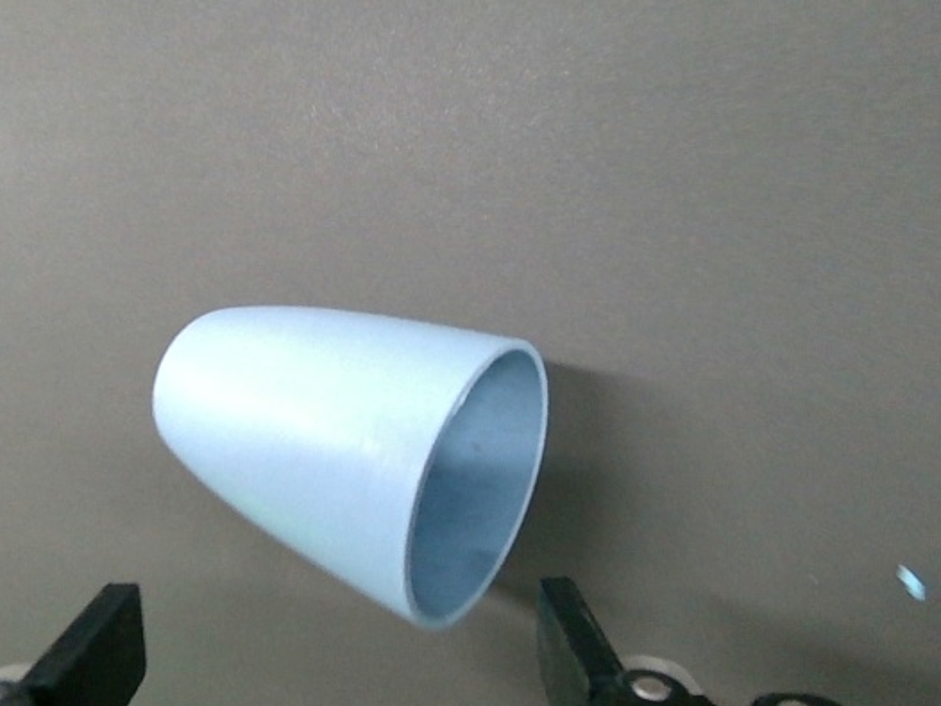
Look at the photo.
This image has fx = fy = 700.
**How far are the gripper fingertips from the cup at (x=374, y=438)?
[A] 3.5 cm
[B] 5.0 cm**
[B] 5.0 cm

